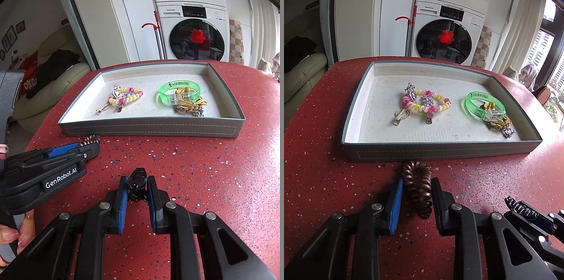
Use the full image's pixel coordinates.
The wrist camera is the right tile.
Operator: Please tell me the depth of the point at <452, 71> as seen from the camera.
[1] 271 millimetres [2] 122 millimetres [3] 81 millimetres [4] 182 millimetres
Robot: 1
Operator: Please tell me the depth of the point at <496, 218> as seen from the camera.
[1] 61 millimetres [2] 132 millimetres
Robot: 1
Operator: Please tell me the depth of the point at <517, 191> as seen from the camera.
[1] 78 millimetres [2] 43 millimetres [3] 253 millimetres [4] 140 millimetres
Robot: 4
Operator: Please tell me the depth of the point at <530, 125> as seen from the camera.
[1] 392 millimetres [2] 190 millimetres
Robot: 2
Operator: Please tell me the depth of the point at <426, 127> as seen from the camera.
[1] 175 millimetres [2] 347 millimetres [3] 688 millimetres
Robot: 1
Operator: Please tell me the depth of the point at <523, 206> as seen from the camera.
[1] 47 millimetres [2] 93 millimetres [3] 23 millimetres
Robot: 2
